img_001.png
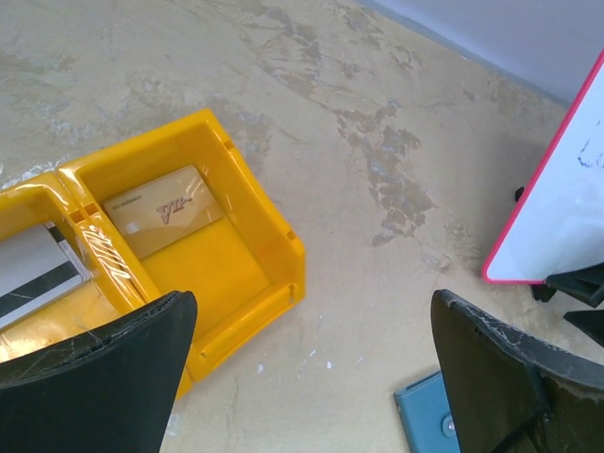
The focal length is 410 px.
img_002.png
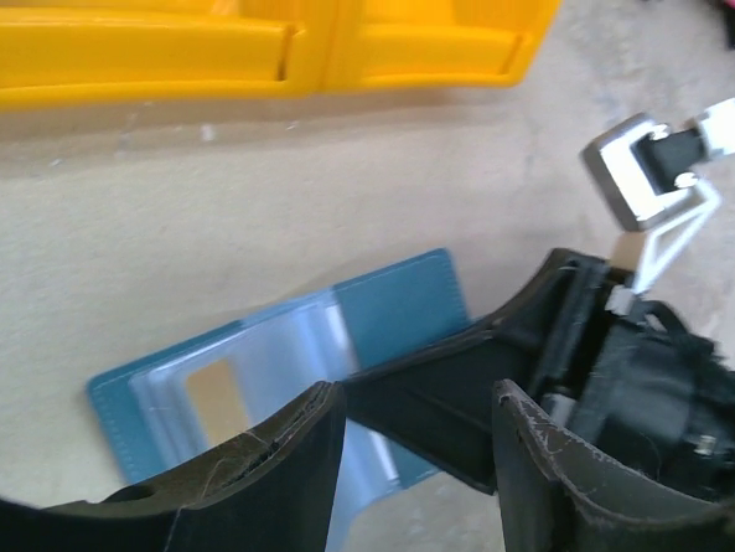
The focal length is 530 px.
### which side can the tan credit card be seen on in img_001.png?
left

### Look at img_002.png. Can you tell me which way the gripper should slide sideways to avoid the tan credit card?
right

